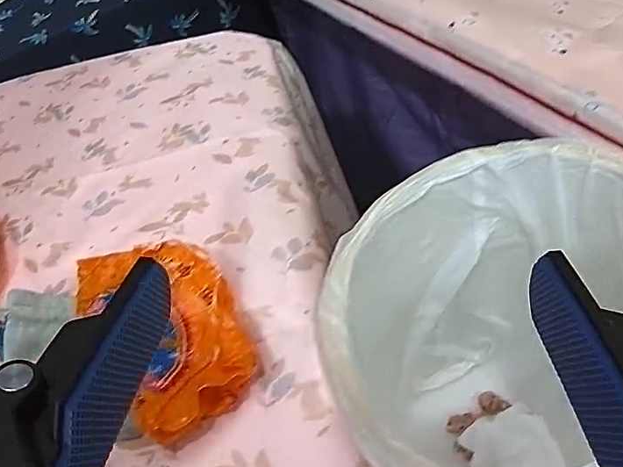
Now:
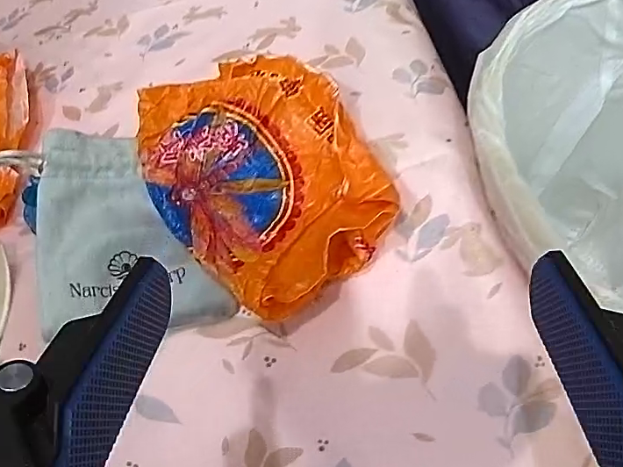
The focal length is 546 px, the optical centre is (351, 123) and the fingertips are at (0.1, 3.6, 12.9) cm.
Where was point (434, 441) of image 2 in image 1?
out of view
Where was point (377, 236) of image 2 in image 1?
[239, 387]
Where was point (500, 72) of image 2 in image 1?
[351, 256]
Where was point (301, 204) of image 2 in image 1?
[189, 359]
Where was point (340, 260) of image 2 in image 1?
[213, 402]
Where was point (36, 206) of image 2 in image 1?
[3, 345]
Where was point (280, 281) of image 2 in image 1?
[167, 416]
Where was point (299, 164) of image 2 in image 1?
[190, 329]
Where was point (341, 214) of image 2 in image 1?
[212, 371]
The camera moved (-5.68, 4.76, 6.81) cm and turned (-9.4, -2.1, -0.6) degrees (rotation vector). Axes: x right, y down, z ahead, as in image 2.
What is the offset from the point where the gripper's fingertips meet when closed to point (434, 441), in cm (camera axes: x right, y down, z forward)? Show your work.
In image 1: out of view, so can't triangulate
Depth by eye: about 15.0 cm
Right of the camera: about 2.6 cm
Down from the camera: about 10.0 cm
From the fingertips = (right, down, depth) - fingertips = (2.6, 10.0, 15.0) - (0.1, 3.6, 12.9) = (2.5, 6.4, 2.1) cm
If I closed now, would that point be between the fingertips? no
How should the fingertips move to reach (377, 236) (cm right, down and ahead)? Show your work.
In image 1: (239, 387)
Lens distortion: too large to triangulate
Depth by eye: about 19.5 cm
Right of the camera = (x - centre x) * depth / focal length = (377 - 351) * 19.5 / 546 = 0.9 cm
Down from the camera = (y - centre y) * depth / focal length = (236 - 123) * 19.5 / 546 = 4.0 cm
From the fingertips = (right, down, depth) - fingertips = (0.9, 4.0, 19.5) - (0.1, 3.6, 12.9) = (0.8, 0.4, 6.6) cm
If I closed now, would that point be between the fingertips? no
